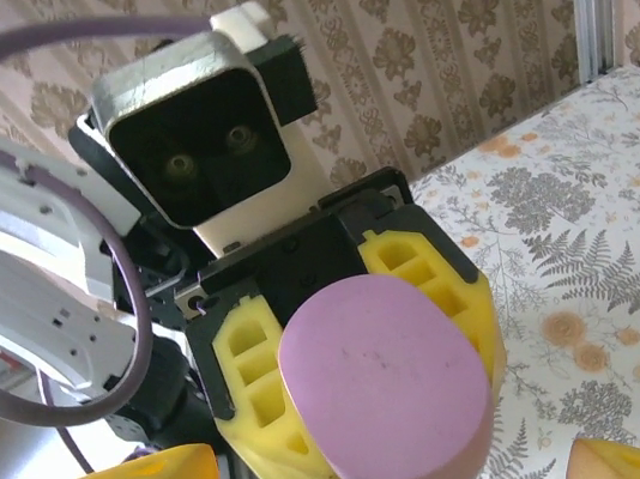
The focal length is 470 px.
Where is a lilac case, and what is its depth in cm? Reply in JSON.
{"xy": [384, 401], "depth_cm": 10.3}
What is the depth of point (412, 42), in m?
0.68
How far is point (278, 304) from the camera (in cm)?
15.7
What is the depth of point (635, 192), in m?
0.54
